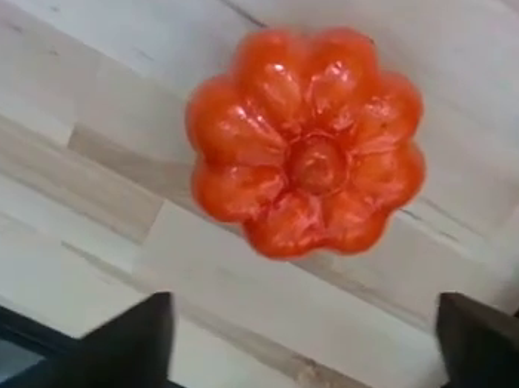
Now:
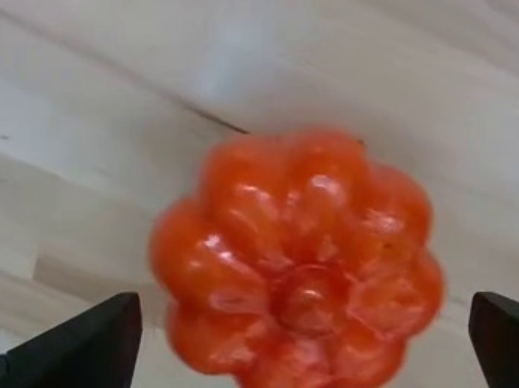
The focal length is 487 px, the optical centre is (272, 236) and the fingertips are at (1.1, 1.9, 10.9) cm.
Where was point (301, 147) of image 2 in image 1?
[324, 39]
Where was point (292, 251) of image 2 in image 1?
[308, 121]
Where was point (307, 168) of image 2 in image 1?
[327, 56]
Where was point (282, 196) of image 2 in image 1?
[304, 77]
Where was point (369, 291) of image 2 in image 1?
[365, 163]
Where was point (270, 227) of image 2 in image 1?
[292, 100]
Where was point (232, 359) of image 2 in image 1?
[244, 210]
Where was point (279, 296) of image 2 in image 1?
[293, 158]
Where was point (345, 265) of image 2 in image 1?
[349, 137]
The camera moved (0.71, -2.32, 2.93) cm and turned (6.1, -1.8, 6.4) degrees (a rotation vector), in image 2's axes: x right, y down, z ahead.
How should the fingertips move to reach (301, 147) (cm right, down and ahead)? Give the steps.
Match in image 1: (324, 39)
Lens distortion: small
Without the rotation = (324, 39) rotated by (-6.1, 1.8, -6.4) degrees = (319, 91)
Shift in y = 91 - 147 = -56 px
Pixels from centre = 91 - 236 = -145 px
Depth = (focal length * move down - pixels from centre * move ahead) / shift = (487 * (-2.32) - (-145) * 2.93) / (-56) = (-1129.84 - (-424.85)) / (-56) = -704.99 / (-56) = 12.6 cm
Right of the camera = (x - centre x) * depth / focal length = (301 - 272) * 12.6 / 487 = 0.8 cm
Down from the camera = (y - centre y) * depth / focal length = (147 - 236) * 12.6 / 487 = -2.3 cm
Offset = (right, down, depth) - fingertips = (0.8, -2.3, 12.6) - (1.1, 1.9, 10.9) = (-0.3, -4.2, 1.7) cm
Between the fingers? no
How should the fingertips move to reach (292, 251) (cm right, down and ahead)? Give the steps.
Match in image 1: (308, 121)
Lens distortion: small
Without the rotation = (308, 121) rotated by (-6.1, 1.8, -6.4) degrees = (313, 170)
Shift in y = 170 - 251 = -81 px
Pixels from centre = 170 - 236 = -66 px
Depth = (focal length * move down - pixels from centre * move ahead) / shift = (487 * (-2.32) - (-66) * 2.93) / (-81) = (-1129.84 - (-193.38)) / (-81) = -936.46 / (-81) = 11.6 cm
Right of the camera = (x - centre x) * depth / focal length = (292 - 272) * 11.6 / 487 = 0.5 cm
Down from the camera = (y - centre y) * depth / focal length = (251 - 236) * 11.6 / 487 = 0.4 cm
Offset = (right, down, depth) - fingertips = (0.5, 0.4, 11.6) - (1.1, 1.9, 10.9) = (-0.6, -1.5, 0.7) cm
Between the fingers? maybe
